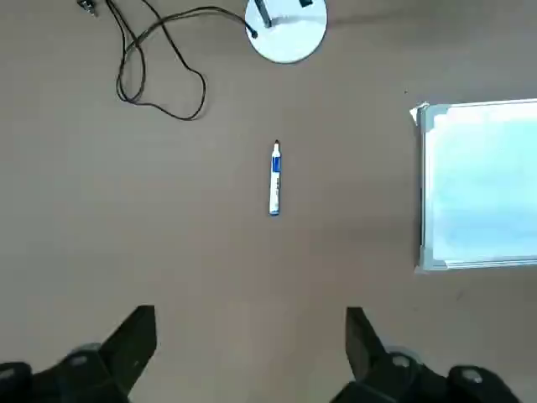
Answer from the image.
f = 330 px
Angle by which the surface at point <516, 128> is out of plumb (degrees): 89 deg
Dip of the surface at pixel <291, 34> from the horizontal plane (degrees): 6 deg
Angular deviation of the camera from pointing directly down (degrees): 8 deg
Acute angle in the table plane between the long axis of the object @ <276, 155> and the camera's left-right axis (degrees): 88 deg
